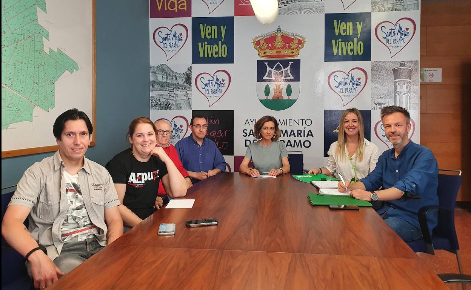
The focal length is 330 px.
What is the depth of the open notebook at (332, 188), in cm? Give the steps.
Opposite edges: (311, 181), (348, 195)
Actual size ≈ 29.8 cm
Size in pixels = √((348 - 311)² + (195 - 181)²) = 40 px
Distance from the camera = focal length × actual size / size in pixels = 330 × 29.8 / 40 = 245.8 cm
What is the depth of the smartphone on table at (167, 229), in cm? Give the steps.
Opposite edges: (158, 229), (175, 229)
Actual size ≈ 7.7 cm
Size in pixels = 175 - 158 = 17 px
Distance from the camera = focal length × actual size / size in pixels = 330 × 7.7 / 17 = 149.5 cm
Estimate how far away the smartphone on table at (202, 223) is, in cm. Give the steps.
Opposite edges: (185, 224), (218, 221)
Actual size ≈ 15.6 cm
Size in pixels = √((218 - 185)² + (224 - 221)²) = 33 px
Distance from the camera = focal length × actual size / size in pixels = 330 × 15.6 / 33 = 156.0 cm
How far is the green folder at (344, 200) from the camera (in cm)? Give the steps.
Opposite edges: (307, 198), (370, 203)
Actual size ≈ 38.9 cm
Size in pixels = √((370 - 307)² + (203 - 198)²) = 63 px
Distance from the camera = focal length × actual size / size in pixels = 330 × 38.9 / 63 = 203.8 cm
